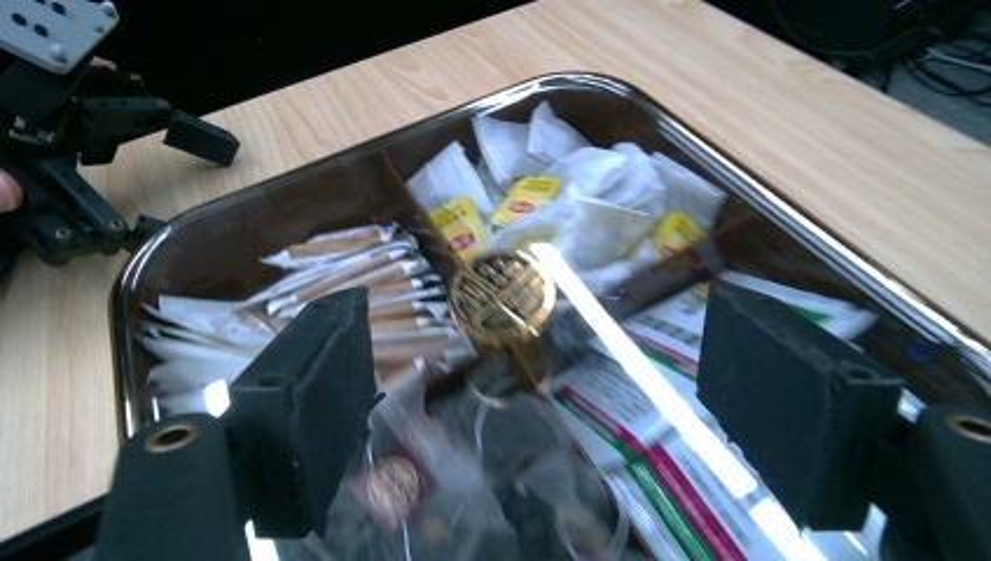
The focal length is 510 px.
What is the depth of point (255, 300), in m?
0.224
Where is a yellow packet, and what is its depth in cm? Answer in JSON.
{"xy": [534, 190], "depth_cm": 23.8}
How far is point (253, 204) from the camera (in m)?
0.234
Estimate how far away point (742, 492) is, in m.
0.150
